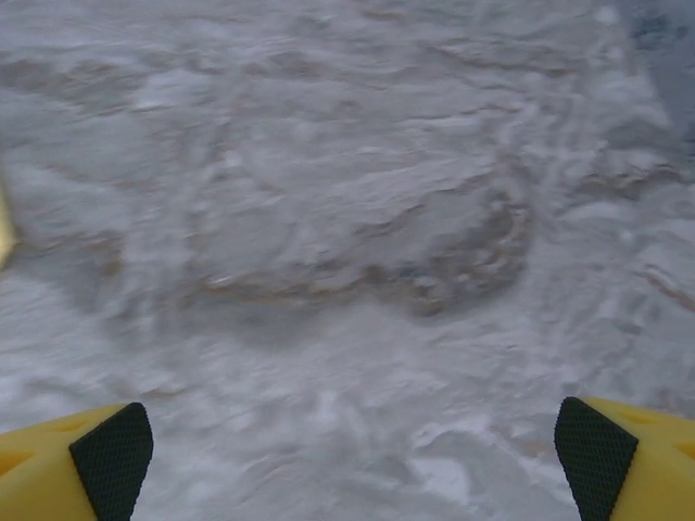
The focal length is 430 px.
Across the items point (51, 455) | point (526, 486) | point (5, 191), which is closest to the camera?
point (51, 455)

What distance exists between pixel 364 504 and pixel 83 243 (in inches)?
8.41

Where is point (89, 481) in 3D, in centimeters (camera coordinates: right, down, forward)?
(-4.6, 3.9, 7.4)

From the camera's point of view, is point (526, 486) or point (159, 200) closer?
point (526, 486)

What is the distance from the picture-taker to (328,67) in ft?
0.99

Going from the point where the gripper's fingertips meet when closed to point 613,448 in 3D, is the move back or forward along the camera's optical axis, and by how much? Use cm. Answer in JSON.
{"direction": "back", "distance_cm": 1.9}

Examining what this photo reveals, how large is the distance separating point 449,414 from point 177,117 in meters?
0.25

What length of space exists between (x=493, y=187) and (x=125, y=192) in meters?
0.23

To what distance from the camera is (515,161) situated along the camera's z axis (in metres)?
0.29

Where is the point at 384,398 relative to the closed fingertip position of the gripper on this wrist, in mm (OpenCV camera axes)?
(18, 40, 137)

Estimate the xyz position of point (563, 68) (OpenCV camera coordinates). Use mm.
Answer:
(163, -146, 319)

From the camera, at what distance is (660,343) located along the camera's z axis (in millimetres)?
252

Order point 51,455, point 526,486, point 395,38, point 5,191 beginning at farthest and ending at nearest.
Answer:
point 395,38
point 5,191
point 526,486
point 51,455

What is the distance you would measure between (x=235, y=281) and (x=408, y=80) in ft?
0.62

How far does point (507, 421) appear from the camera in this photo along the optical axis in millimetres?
230

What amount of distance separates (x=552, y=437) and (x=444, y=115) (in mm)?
214

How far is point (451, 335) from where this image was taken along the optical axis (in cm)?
24.4

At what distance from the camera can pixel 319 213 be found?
0.26 metres

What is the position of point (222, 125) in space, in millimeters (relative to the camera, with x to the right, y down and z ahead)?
(-84, -90, 280)

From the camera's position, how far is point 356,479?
21.6 cm

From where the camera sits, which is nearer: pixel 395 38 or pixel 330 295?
pixel 330 295

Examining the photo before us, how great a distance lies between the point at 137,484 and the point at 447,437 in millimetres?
175

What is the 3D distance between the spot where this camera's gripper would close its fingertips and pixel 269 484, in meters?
0.15

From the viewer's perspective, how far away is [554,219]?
27.4 centimetres

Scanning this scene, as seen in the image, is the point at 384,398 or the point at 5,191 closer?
the point at 384,398

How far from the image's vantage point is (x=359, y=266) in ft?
0.83

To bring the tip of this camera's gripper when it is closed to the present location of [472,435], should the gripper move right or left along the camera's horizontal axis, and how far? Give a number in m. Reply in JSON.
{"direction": "right", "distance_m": 0.066}
